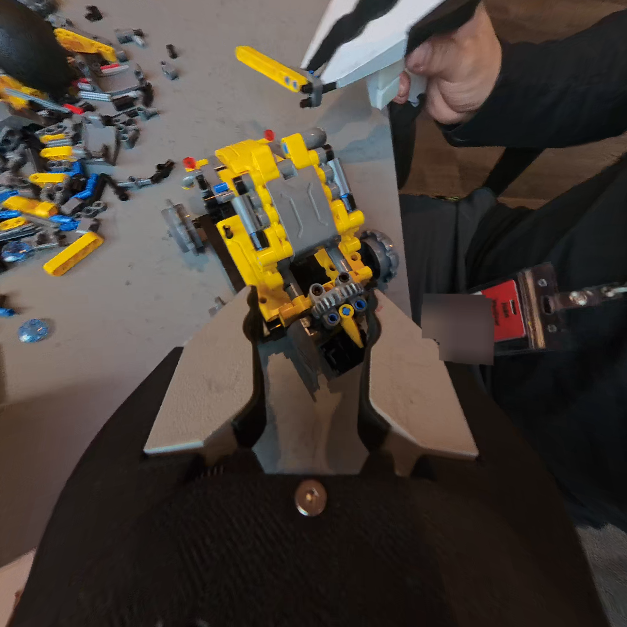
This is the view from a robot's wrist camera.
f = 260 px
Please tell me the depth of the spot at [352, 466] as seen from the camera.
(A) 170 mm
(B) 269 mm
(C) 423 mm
A
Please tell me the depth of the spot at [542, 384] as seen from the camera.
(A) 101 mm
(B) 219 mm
B
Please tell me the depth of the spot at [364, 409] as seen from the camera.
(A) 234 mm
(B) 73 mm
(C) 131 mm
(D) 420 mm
B
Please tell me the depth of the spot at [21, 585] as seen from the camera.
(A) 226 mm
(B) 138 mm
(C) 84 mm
B
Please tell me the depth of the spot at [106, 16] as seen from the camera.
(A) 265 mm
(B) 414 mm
A
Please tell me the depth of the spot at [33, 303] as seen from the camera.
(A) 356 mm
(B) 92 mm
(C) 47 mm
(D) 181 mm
D
